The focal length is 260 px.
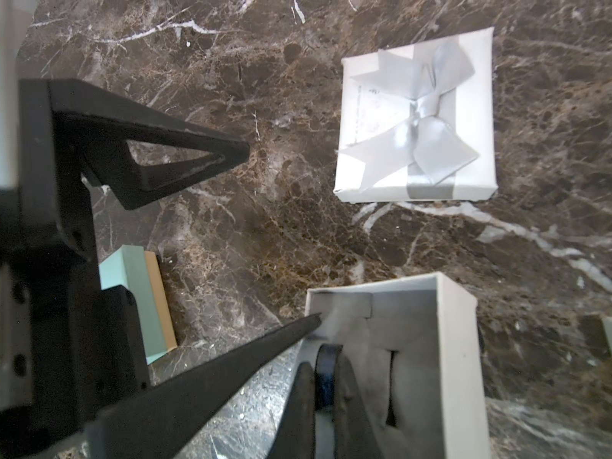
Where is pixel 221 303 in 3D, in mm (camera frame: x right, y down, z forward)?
(-60, 50, 191)

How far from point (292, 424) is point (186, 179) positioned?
0.442 feet

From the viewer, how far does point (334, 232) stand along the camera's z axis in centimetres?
16.5

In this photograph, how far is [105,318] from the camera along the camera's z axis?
0.114 m

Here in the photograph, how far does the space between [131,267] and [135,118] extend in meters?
0.120

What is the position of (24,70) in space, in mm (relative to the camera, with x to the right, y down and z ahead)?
(-396, -210, 393)

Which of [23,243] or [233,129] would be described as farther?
[233,129]

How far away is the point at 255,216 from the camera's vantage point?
19.2cm

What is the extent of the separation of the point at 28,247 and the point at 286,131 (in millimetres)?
150

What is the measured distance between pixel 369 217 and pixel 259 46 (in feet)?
0.556

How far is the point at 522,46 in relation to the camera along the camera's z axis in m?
0.138

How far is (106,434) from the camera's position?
0.215 ft

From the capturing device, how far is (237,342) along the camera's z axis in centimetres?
18.1

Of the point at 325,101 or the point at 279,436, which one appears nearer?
the point at 279,436

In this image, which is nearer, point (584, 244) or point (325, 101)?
point (584, 244)

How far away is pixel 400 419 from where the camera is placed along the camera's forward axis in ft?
0.281

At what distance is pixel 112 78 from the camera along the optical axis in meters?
0.300

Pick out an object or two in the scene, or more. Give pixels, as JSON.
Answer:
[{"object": "lift-off lid box", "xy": [457, 358]}, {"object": "dark blue ring", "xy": [327, 352]}]
